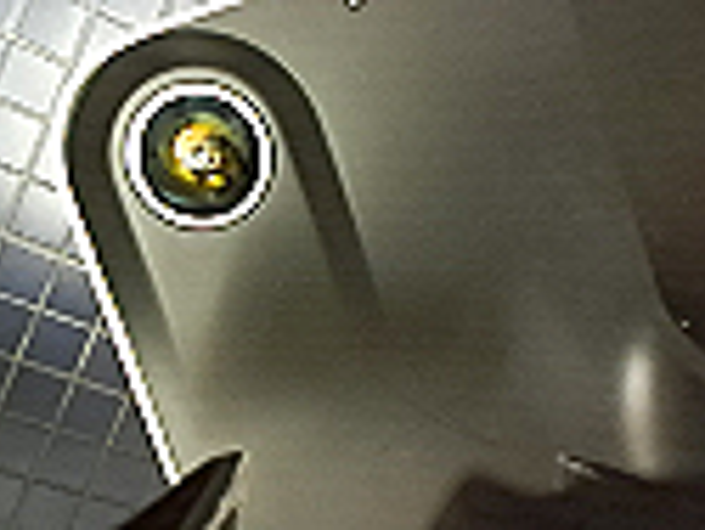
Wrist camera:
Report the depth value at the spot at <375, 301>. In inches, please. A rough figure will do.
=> Approximately 9 in.
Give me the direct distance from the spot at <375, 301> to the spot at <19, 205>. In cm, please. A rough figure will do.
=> Approximately 19 cm.
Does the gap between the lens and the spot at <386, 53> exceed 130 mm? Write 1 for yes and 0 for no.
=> 1
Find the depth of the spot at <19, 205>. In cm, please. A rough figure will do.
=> Approximately 25 cm.
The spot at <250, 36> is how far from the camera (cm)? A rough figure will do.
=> Approximately 20 cm.
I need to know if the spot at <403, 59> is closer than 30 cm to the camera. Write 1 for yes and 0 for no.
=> 1
